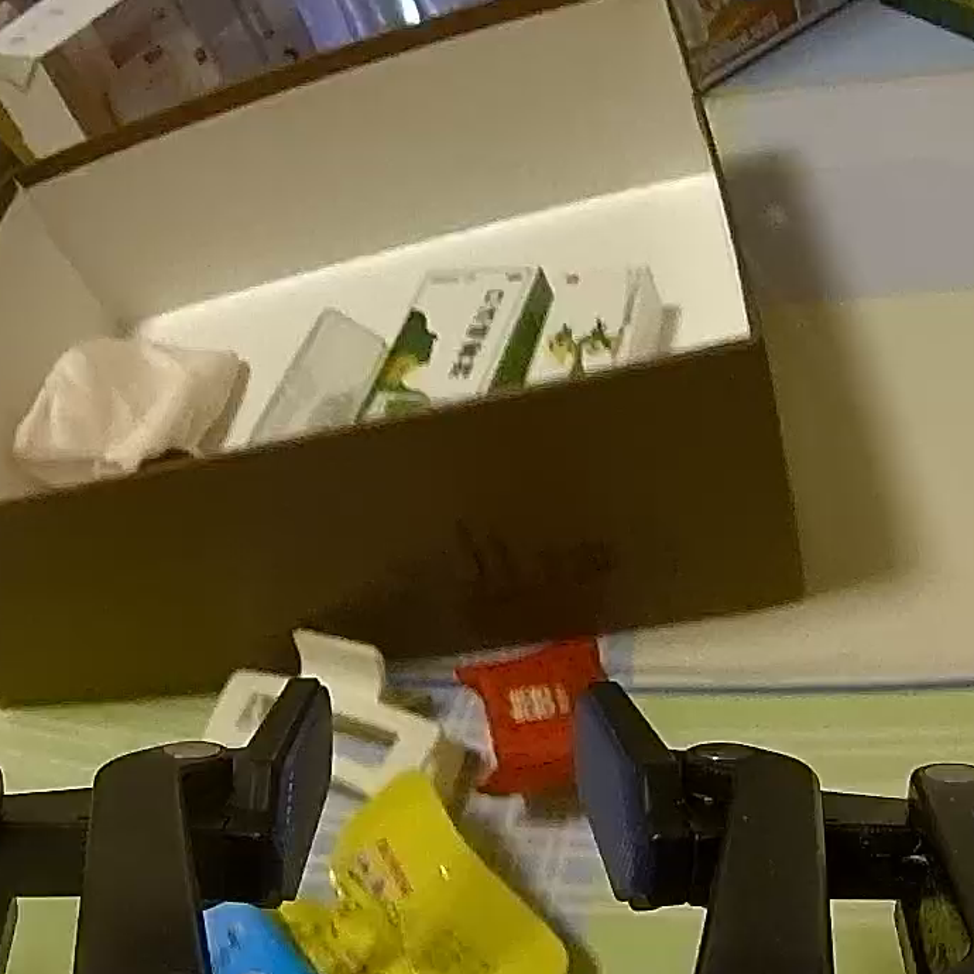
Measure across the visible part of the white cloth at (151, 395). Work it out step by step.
Real size ≈ 11.0 cm
Edge pixels: (19, 425), (241, 375)
Apparent size = √((241 - 19)² + (425 - 375)²) = 228 px
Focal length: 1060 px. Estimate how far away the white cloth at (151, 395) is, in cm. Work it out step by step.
Depth = focal length · real size / apparent size = 1060 · 11.0 / 228 = 51.1 cm
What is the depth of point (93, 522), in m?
0.318
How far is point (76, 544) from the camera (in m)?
0.327
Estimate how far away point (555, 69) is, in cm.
45.9
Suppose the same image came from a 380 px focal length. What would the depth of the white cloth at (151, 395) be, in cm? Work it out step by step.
Depth = focal length · real size / apparent size = 380 · 11.0 / 228 = 18.3 cm
